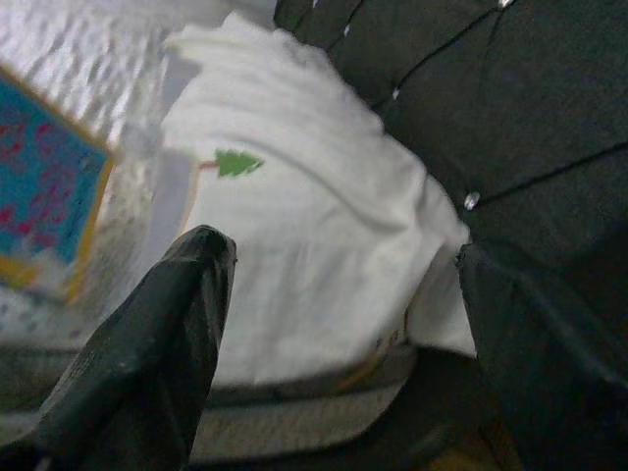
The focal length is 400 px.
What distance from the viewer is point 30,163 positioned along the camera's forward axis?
1.103ft

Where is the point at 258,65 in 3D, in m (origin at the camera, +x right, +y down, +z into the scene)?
(-0.077, -0.225, 0.541)

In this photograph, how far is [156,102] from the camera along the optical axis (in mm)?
705

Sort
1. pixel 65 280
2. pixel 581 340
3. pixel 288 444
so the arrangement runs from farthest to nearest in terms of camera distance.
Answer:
pixel 288 444
pixel 65 280
pixel 581 340

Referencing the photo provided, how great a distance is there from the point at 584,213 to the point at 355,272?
208mm

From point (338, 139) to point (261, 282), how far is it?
0.185m

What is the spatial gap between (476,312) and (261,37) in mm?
645

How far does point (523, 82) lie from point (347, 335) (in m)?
0.320

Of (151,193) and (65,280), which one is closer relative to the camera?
(65,280)

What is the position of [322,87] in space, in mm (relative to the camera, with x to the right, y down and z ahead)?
(10, -191, 532)

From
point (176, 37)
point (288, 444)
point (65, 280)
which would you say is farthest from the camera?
point (176, 37)

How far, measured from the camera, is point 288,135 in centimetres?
43.0

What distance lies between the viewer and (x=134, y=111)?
657 millimetres

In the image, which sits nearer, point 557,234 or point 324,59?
point 557,234

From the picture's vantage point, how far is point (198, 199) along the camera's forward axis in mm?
367

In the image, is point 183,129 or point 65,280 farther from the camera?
point 183,129

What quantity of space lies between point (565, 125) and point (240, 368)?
0.372 meters

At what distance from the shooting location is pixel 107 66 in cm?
73.0

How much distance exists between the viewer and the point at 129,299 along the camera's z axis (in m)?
0.068

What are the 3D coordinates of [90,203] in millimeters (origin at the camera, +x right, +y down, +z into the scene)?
(-218, -27, 388)

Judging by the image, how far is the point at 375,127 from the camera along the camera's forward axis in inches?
20.75

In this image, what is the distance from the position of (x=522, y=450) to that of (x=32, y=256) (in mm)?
368

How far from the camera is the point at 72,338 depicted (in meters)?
0.349
